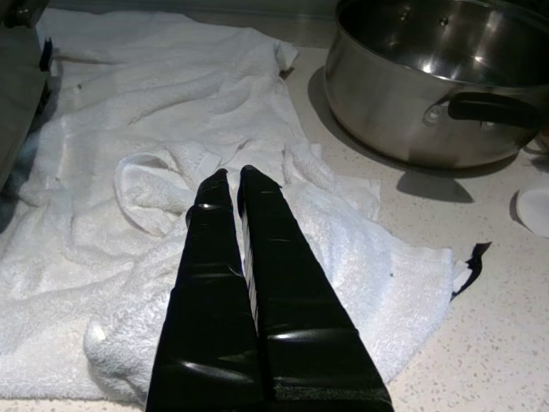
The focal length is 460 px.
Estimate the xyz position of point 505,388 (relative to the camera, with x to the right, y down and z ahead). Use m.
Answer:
(0.163, 0.130, 0.357)

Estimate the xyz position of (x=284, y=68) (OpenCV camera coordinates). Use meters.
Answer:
(0.011, -0.185, 0.631)

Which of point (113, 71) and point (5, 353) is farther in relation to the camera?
point (113, 71)

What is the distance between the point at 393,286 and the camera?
0.385m

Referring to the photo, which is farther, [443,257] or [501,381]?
[443,257]

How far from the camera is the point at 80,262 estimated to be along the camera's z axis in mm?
351

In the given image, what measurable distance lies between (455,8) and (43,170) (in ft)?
1.763

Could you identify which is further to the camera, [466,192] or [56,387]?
[466,192]

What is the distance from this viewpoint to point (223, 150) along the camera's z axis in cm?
48.2

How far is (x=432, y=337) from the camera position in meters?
0.374

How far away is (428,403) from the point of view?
33.5 centimetres

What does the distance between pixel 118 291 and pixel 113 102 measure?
266 mm

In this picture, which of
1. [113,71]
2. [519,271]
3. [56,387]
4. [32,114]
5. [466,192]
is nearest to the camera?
[56,387]

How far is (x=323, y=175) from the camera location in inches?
18.07

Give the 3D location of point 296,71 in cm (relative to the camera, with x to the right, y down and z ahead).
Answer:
(2.9, -18.6, 64.9)

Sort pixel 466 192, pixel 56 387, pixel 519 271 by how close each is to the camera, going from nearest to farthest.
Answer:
pixel 56 387
pixel 519 271
pixel 466 192

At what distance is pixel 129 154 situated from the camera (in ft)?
1.476

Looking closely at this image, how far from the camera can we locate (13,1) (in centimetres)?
35.8

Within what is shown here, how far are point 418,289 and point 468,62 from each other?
0.365 metres

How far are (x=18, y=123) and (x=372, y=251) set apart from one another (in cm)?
31.8

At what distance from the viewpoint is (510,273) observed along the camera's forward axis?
437mm

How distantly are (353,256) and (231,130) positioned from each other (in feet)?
0.711

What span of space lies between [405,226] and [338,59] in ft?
0.648
